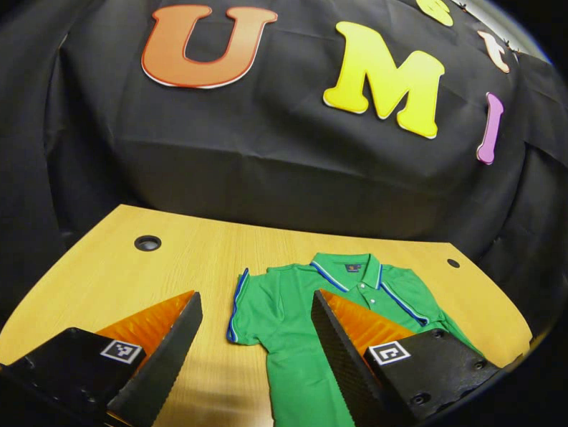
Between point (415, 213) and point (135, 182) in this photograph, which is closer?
point (135, 182)

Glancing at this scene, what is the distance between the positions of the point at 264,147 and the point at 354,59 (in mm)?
261

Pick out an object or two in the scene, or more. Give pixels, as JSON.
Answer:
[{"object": "desk", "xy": [107, 279]}]

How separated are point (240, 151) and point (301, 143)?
0.11 metres

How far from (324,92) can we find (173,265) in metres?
0.40

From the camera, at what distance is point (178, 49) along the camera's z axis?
268 millimetres

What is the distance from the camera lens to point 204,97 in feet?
1.06

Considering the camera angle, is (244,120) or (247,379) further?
(244,120)

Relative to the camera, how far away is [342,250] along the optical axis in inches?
16.55

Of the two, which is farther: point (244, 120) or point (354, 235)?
point (354, 235)

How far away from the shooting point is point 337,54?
1.020 feet

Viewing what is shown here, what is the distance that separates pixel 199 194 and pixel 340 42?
43.0 cm

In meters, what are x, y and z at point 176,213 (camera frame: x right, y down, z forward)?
(-0.215, 0.001, 0.424)

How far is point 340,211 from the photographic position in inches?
18.67

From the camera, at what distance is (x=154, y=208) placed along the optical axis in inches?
16.18

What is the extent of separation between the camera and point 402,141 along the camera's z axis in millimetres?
410

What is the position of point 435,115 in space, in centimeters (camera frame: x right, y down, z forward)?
(34.7, -24.4, 38.8)

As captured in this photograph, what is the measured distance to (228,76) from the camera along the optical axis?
0.31m
